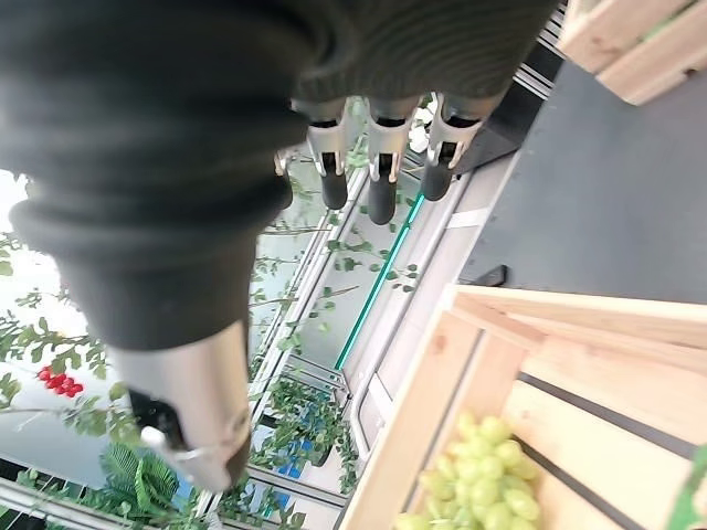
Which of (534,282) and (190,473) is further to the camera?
(534,282)

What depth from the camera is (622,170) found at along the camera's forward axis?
410 mm

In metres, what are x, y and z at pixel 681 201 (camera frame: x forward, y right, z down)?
(0.323, 0.321, -0.075)

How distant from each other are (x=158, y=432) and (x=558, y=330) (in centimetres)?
37.9

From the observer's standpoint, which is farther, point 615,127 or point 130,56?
point 615,127

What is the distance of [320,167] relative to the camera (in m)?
0.159

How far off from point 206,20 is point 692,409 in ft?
1.153

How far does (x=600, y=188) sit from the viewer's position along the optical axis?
0.430 metres

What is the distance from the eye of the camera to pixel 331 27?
0.057 meters

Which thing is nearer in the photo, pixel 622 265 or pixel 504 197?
pixel 622 265

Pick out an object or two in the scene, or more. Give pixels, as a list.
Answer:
- green grapes [475, 476]

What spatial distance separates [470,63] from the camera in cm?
7.6

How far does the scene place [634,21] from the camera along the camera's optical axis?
35.7 centimetres

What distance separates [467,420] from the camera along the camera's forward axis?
0.380 metres

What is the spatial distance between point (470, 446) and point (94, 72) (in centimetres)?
39.2

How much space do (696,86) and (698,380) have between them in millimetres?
323

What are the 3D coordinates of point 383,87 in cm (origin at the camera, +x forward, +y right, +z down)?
(8.1, 1.1, -4.5)

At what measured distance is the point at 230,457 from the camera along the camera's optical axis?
0.077m
